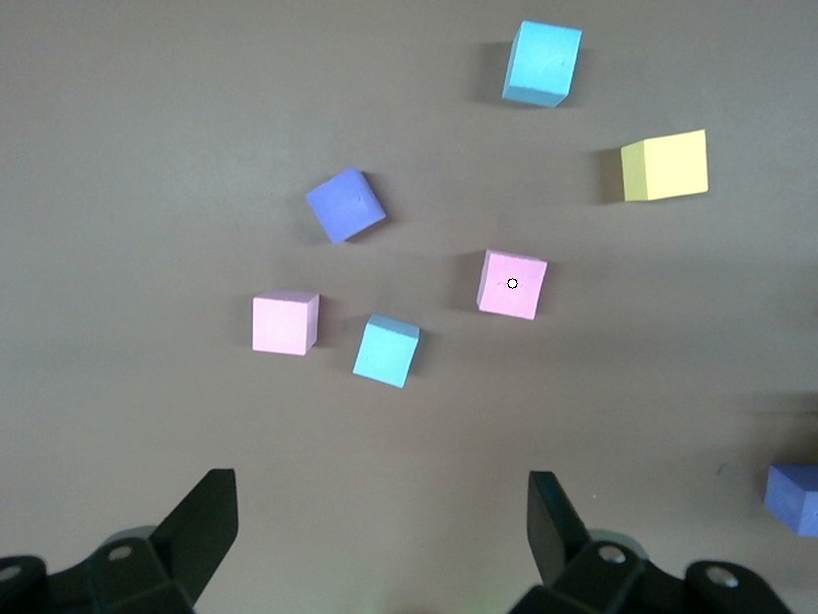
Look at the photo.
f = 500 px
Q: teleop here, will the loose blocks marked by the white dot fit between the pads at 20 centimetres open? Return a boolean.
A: True
